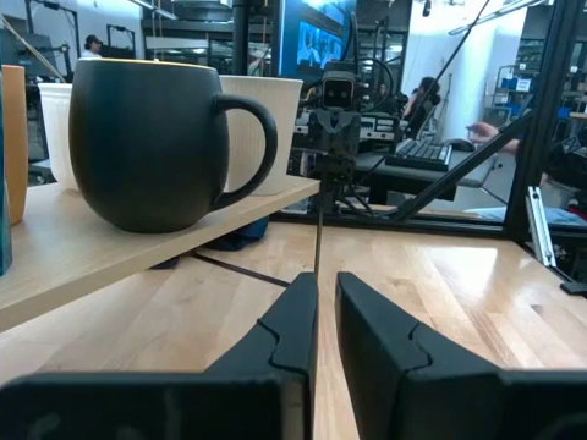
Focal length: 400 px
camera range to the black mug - 22.4 cm
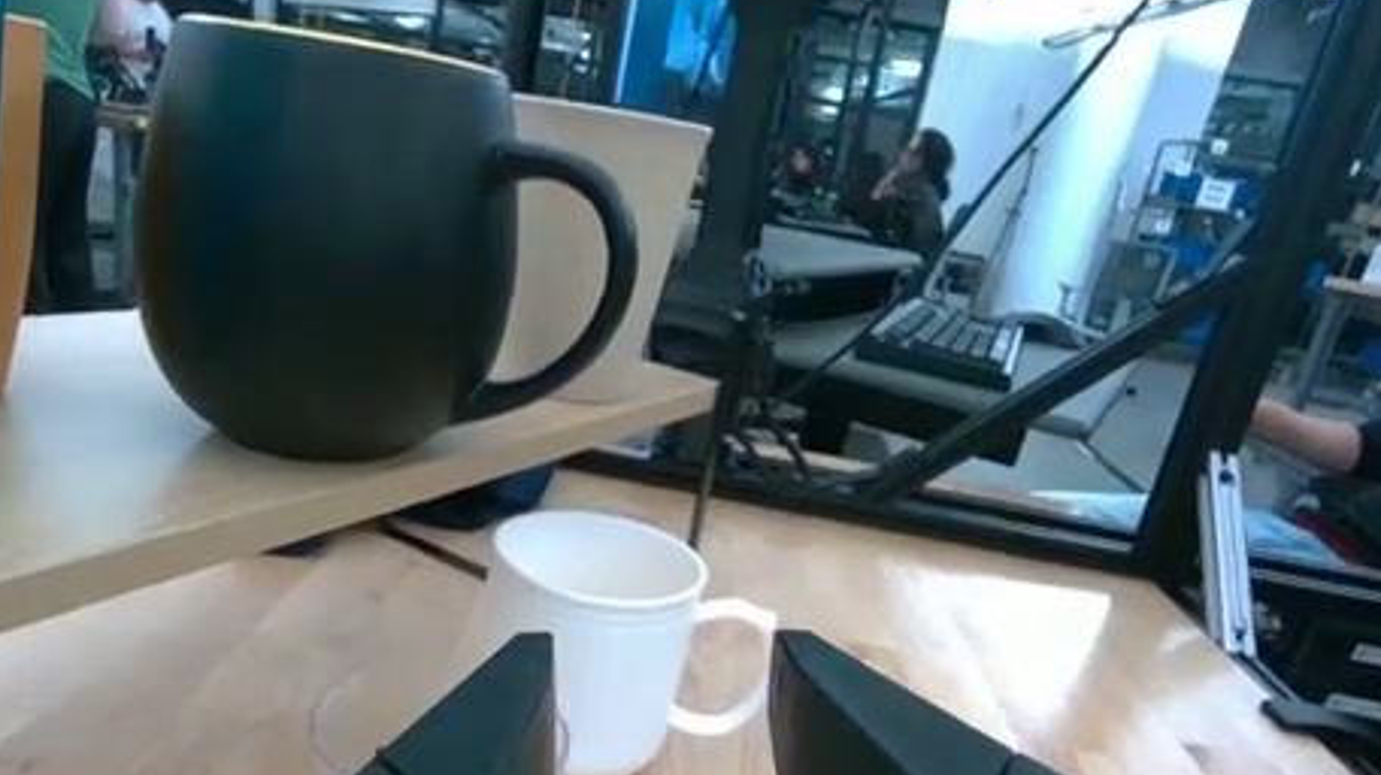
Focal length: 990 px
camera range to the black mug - 22.4 cm
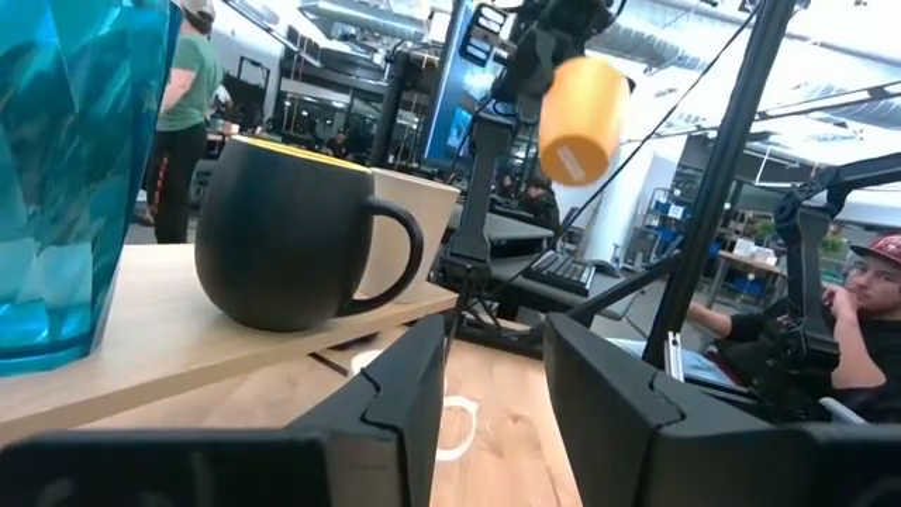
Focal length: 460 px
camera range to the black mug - 24.1 cm
